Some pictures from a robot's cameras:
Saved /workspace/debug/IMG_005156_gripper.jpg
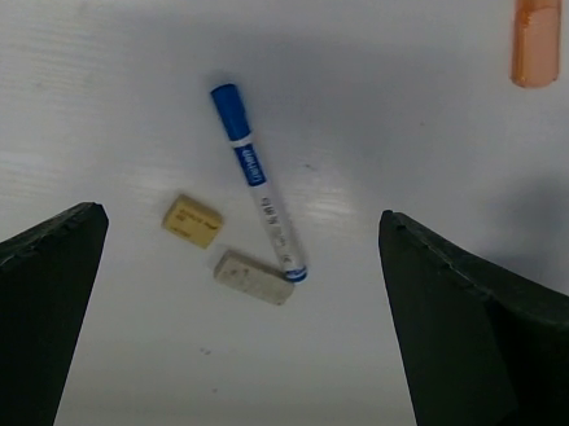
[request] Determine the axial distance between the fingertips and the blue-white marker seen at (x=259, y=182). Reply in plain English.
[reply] Estimated 107 mm.
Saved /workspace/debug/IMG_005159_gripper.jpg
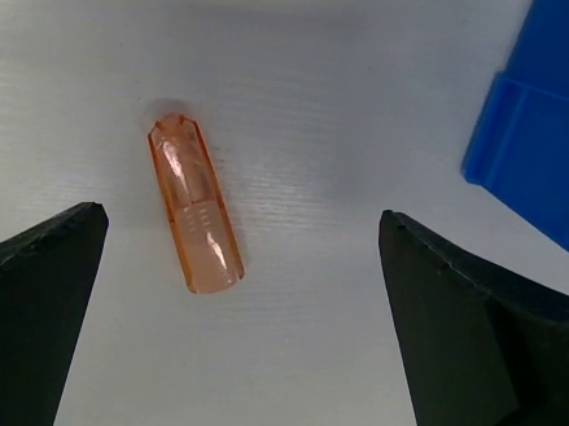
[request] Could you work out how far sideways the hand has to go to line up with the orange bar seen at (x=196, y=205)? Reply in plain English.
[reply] Estimate: 20 mm left.
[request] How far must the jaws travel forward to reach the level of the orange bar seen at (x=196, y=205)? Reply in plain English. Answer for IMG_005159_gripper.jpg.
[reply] I'd say 37 mm.
